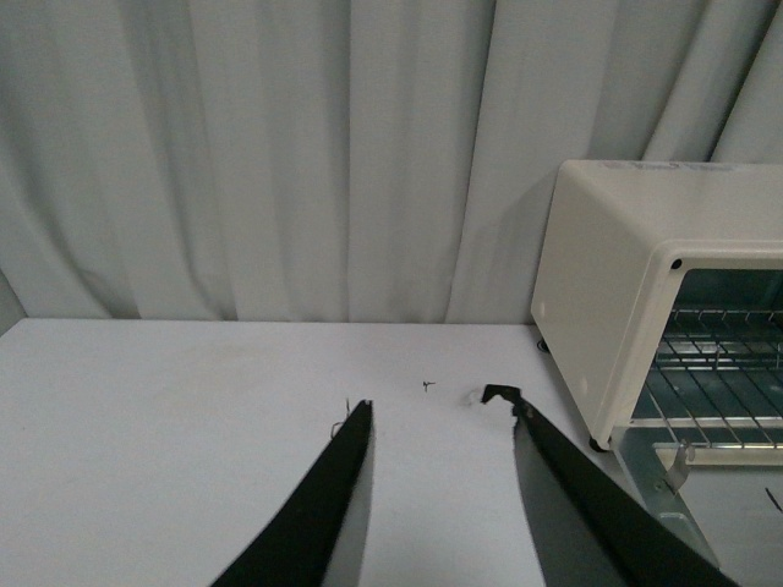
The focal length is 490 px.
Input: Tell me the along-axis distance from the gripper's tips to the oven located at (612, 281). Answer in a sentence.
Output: In the gripper's forward direction, the gap from the tips to the oven located at (612, 281) measures 24.9 cm.
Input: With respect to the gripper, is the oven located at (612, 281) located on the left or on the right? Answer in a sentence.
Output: Relative to the gripper, the oven located at (612, 281) is on the right.
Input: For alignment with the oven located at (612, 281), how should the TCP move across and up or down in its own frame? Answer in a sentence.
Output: To line the gripper up with the oven located at (612, 281) in its own frame, it should move 15.9 cm right and 10.3 cm down.
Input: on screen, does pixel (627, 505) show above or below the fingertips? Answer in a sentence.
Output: In the photo, pixel (627, 505) is below the fingertips.
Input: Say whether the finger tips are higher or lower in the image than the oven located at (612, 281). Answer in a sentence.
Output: The finger tips are lower in the image.
